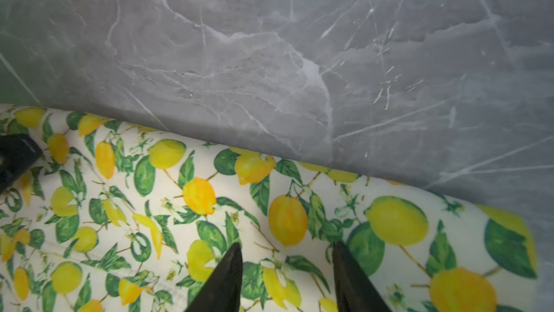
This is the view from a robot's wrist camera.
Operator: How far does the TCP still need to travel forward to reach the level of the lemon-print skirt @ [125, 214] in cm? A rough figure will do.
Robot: 4
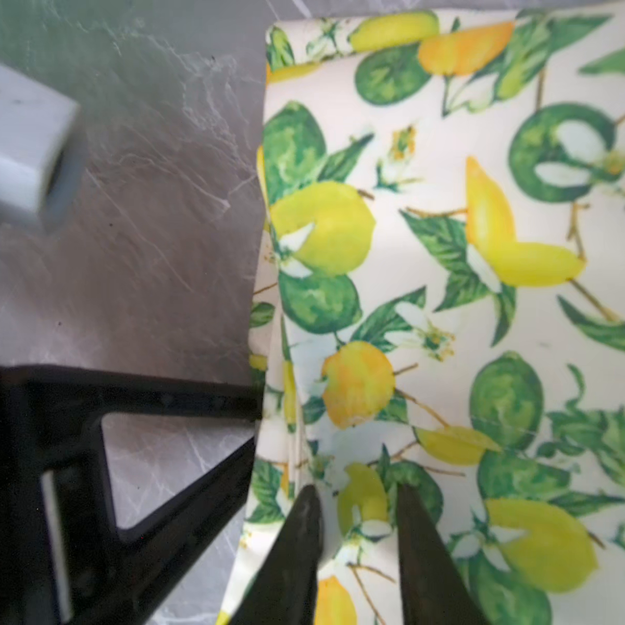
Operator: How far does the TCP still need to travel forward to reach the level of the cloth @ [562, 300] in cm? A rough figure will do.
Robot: 2
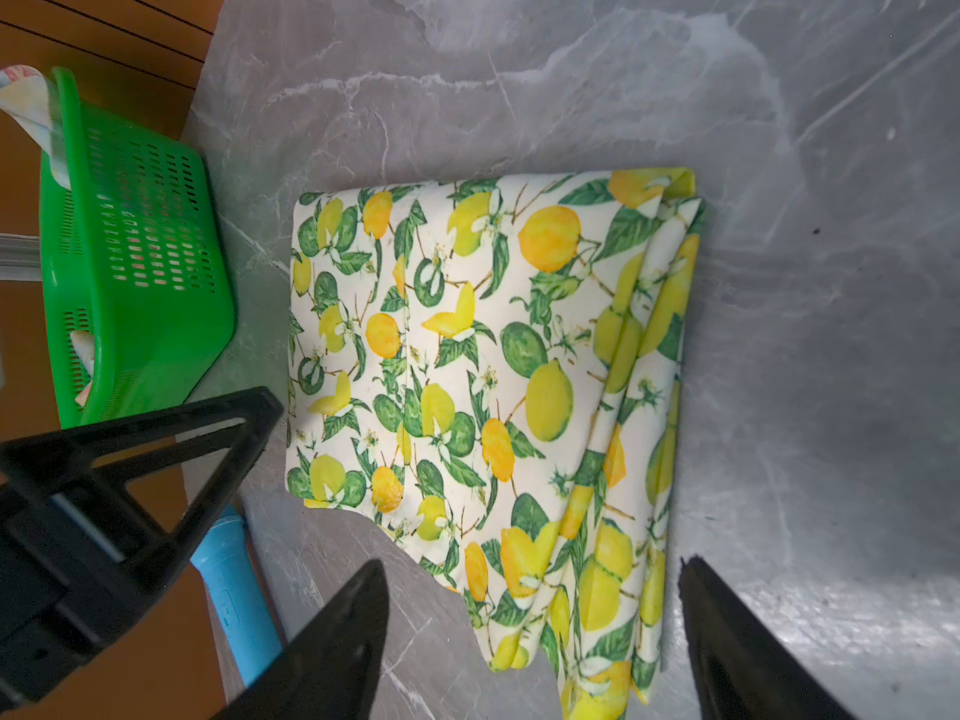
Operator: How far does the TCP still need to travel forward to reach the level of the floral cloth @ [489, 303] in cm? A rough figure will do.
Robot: 8
